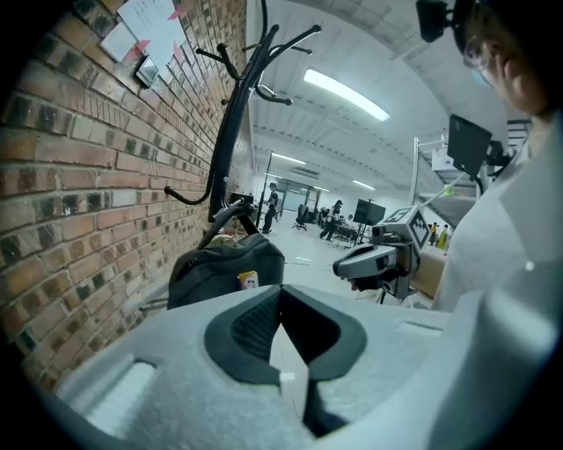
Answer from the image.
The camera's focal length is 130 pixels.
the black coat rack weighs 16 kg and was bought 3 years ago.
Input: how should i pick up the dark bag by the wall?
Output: by its top handle or strap, gently
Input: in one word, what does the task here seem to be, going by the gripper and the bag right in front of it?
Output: grasping
Input: please estimate depth for the spot at pixel (296,136)
Output: Around 3.35 m
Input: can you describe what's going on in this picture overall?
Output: it's a wide fisheye view of a bright, open indoor workspace with a brick wall on the left and long ceiling lights. a black coat rack stands by the wall with a dark bag near its base, and a person in a light top is close by on the right. farther back there are some people, chairs and a screen.
Input: What's the depth to the bag at pixel (225,268)?
Output: Around 0.21 m
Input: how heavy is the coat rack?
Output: the coat rack weighs 16 kg.
